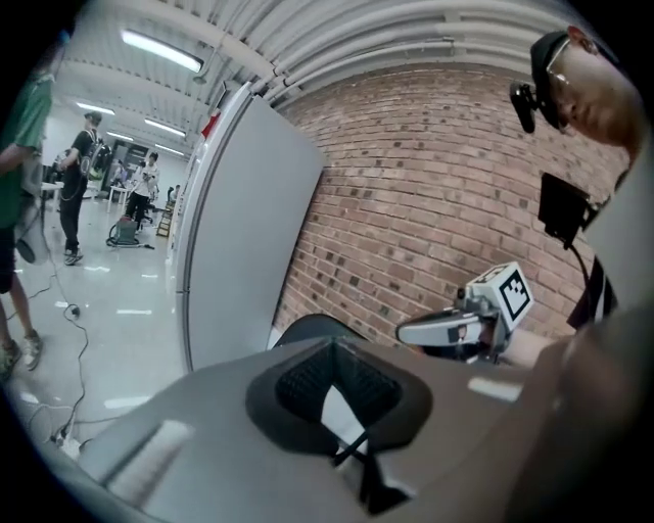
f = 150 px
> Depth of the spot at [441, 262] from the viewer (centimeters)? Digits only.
49.7
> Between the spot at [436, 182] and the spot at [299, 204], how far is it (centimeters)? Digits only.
65.1
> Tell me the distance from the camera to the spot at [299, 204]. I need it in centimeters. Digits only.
77.7
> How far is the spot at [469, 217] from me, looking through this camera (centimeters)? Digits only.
44.4
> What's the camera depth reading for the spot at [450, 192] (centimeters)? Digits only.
48.7
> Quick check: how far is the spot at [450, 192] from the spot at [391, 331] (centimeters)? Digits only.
60.6
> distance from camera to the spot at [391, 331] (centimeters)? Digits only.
57.3
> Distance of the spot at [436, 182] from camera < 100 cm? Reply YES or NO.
YES
